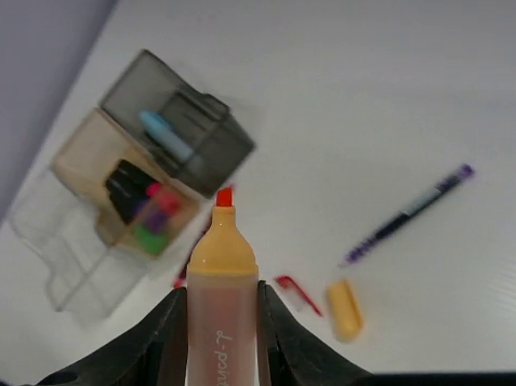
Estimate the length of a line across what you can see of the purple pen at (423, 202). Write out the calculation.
Real span ≈ 12.3 cm
Edge pixels: (339, 266), (471, 167)
Span in the image = √((471 − 339)² + (266 − 167)²) = 165 px
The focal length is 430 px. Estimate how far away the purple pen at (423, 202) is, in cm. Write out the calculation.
Distance from the camera = focal length × real span / span in the image = 430 × 12.3 / 165 = 32.1 cm
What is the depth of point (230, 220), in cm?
13.9
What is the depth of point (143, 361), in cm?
8.4
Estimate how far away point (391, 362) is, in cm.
30.5
